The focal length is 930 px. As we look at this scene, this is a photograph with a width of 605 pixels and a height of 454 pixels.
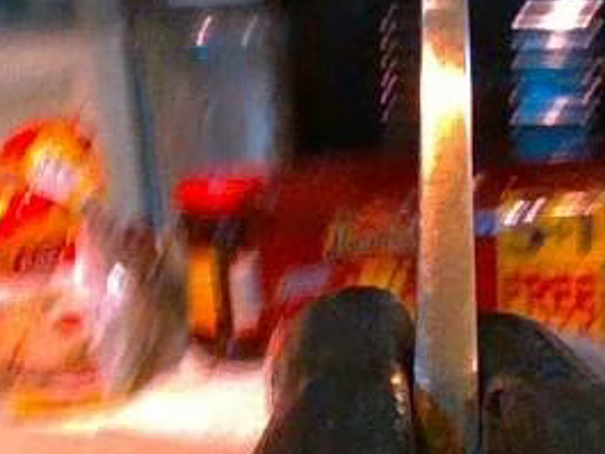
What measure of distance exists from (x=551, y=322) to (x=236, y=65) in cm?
26.5

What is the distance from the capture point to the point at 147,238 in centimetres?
51.7

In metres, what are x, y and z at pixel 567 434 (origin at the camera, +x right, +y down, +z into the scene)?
(0.020, 0.016, 0.068)

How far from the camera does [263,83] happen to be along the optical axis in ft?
1.825

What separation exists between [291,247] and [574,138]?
0.210 meters

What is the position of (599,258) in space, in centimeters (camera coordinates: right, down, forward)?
(12.3, 1.3, 37.6)

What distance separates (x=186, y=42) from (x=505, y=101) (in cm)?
19.8

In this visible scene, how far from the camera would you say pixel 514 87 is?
1.835ft

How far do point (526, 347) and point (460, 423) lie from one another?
0.034 feet

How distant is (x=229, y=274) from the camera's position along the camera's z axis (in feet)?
1.610

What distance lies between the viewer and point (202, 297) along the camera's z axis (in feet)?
1.644

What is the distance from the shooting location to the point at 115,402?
0.478 meters

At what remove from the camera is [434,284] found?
87 millimetres

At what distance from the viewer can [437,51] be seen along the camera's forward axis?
0.366 feet

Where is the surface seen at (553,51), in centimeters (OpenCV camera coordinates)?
(15.0, -10.4, 54.7)

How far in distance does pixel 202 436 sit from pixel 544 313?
187 millimetres

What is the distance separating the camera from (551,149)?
55.2 cm
